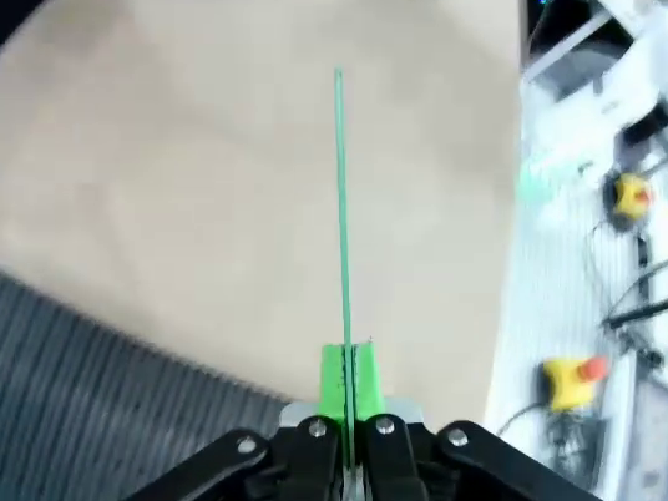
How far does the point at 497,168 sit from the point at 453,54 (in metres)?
0.180

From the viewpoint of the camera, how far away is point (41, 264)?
0.295m

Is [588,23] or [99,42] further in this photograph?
[588,23]

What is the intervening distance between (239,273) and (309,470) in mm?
284

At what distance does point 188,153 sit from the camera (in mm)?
375

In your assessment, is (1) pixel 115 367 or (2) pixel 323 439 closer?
(2) pixel 323 439

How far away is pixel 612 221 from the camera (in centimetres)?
91.0

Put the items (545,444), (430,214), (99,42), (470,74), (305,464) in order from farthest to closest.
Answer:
(545,444), (470,74), (430,214), (99,42), (305,464)

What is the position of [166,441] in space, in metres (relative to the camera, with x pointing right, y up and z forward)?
(-0.116, -0.131, 0.278)

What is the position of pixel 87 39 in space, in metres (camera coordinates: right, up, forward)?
(-0.242, 0.205, 0.362)

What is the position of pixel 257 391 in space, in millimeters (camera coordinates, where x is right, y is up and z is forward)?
(-57, -103, 318)

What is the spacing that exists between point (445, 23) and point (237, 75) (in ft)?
1.156

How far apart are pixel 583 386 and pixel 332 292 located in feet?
1.584

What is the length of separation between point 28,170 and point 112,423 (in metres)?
0.212

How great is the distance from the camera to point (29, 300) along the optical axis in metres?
0.265

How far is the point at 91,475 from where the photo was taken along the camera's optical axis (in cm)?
24.7

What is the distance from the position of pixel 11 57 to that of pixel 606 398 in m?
1.022

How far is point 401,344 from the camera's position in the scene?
408 mm

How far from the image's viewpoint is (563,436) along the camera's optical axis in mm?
632

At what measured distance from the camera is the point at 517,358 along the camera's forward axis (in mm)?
665

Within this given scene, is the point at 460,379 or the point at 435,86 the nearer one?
the point at 460,379

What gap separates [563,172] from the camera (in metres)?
0.824

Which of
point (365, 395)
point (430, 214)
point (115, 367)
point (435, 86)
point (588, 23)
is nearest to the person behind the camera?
point (365, 395)
